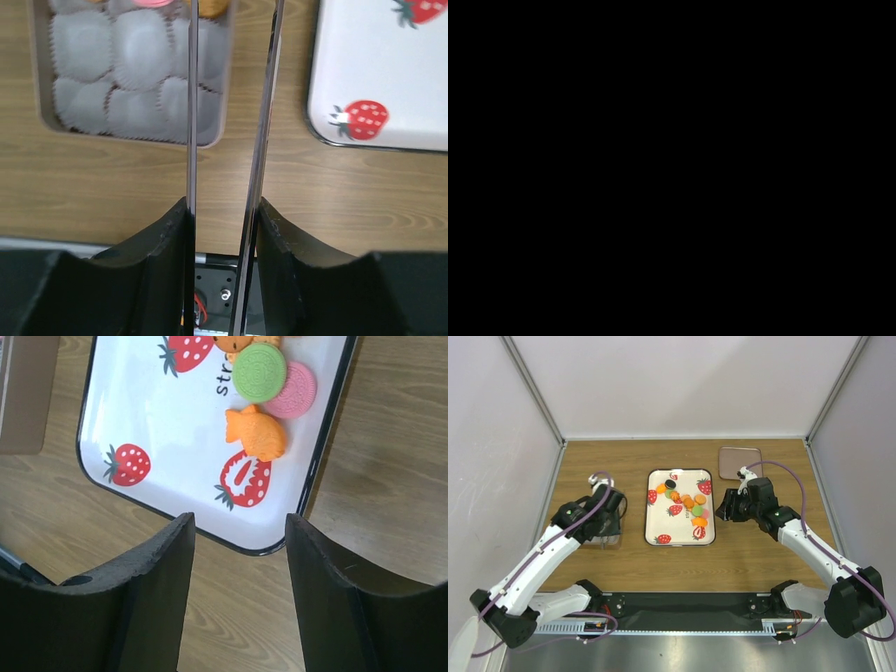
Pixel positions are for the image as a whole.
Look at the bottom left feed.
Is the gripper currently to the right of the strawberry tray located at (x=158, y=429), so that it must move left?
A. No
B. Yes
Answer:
B
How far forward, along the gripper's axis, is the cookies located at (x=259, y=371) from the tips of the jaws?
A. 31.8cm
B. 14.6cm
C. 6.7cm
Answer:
B
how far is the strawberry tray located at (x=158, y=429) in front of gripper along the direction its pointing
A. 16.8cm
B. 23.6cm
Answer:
A
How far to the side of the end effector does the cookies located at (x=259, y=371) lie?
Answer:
1.6cm to the right.
